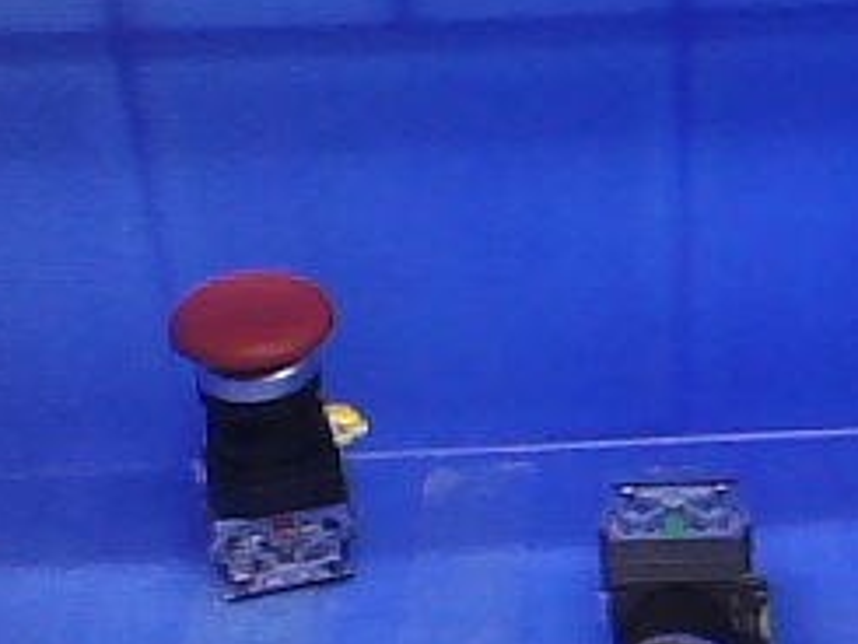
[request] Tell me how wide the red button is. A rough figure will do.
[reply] 36 millimeters
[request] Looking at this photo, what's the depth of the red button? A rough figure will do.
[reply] 395 millimeters
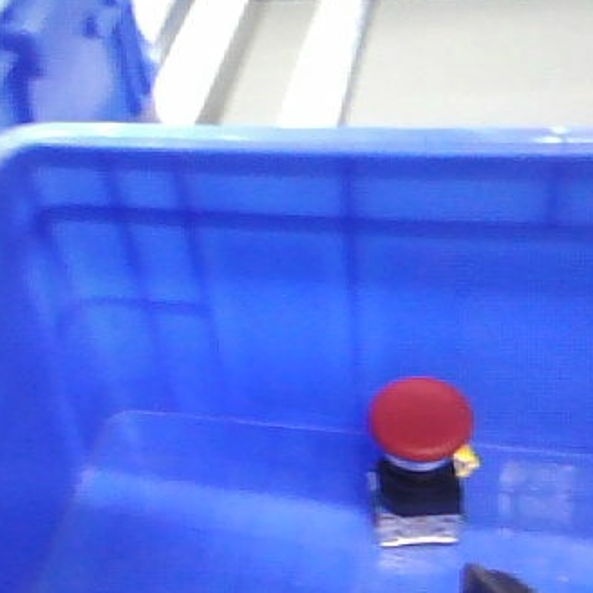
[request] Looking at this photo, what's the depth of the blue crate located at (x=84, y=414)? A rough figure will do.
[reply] 418 millimeters
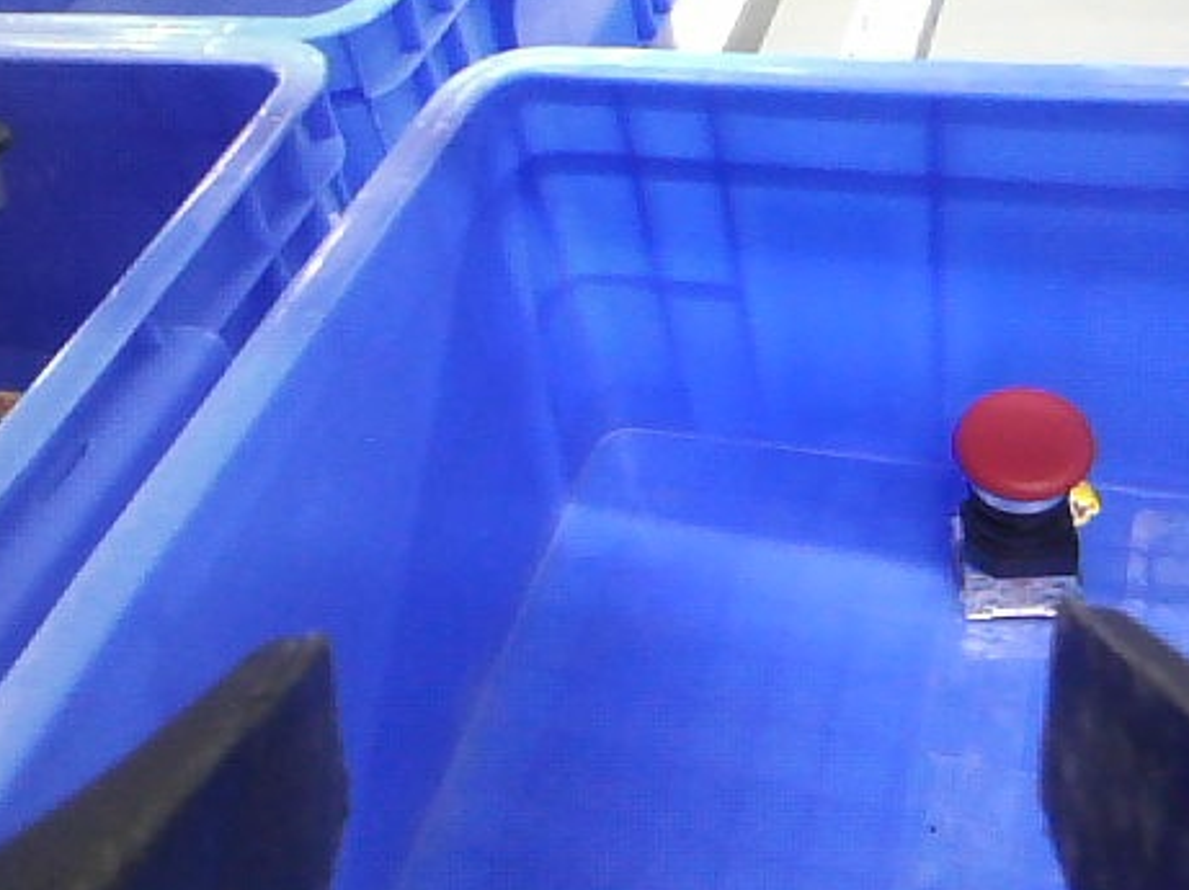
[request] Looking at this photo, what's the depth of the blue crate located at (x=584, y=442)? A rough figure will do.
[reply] 454 millimeters
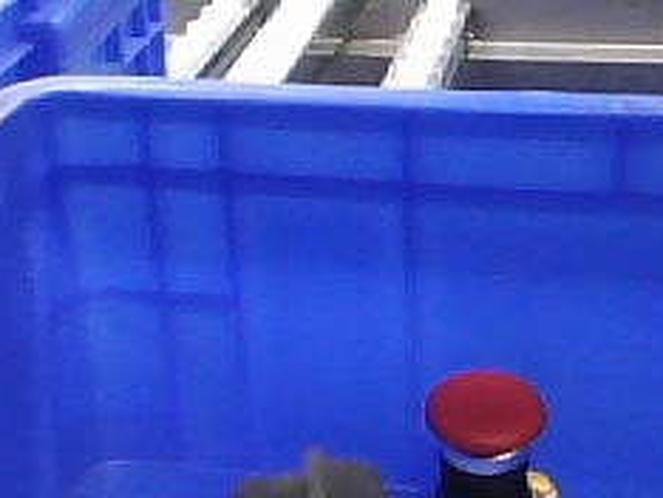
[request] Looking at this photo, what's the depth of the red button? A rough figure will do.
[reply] 423 millimeters
